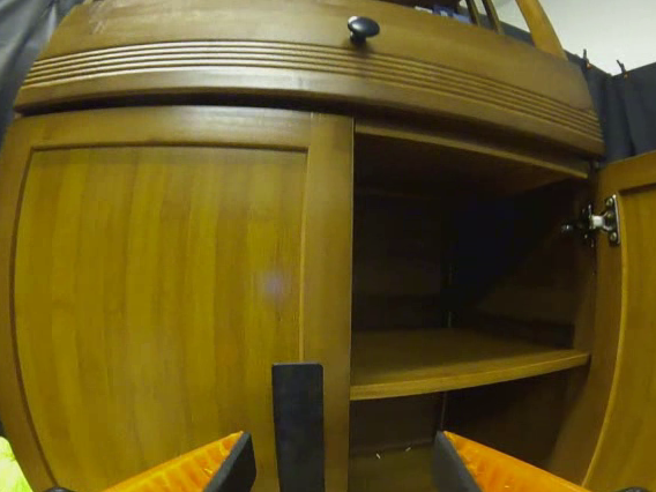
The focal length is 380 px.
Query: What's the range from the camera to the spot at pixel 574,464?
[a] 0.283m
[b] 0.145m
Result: [a]
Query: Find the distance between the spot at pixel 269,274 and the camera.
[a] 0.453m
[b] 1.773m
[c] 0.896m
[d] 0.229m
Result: [d]
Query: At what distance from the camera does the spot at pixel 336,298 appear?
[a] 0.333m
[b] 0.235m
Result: [b]
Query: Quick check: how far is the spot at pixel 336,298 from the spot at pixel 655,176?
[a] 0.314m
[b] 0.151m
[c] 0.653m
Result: [a]
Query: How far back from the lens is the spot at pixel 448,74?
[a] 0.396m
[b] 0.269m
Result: [b]
